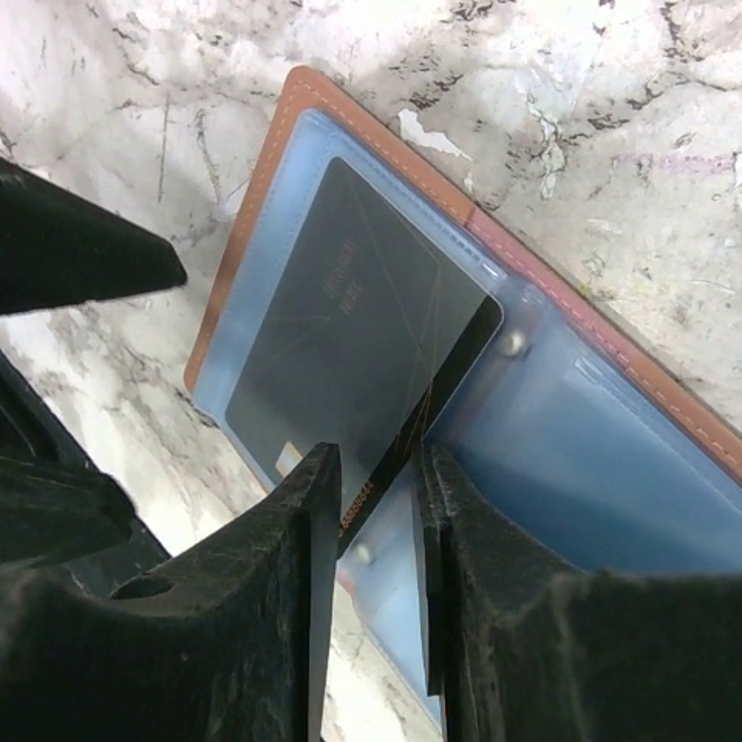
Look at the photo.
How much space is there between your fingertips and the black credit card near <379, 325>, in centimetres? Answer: 2.9 cm
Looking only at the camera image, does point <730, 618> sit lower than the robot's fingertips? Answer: yes
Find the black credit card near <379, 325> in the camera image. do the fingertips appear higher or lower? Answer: lower
